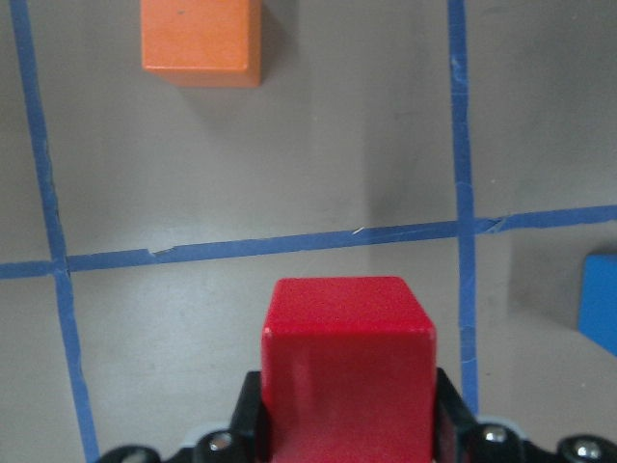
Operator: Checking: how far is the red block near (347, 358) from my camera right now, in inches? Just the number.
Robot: 5.0
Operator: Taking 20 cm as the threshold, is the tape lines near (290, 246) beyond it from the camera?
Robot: yes
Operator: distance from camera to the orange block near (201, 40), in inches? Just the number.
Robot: 8.0
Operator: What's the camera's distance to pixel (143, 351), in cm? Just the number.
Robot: 28.0
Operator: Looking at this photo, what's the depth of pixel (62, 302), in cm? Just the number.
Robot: 27.5
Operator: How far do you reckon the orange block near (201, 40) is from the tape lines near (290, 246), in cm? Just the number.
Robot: 12.3
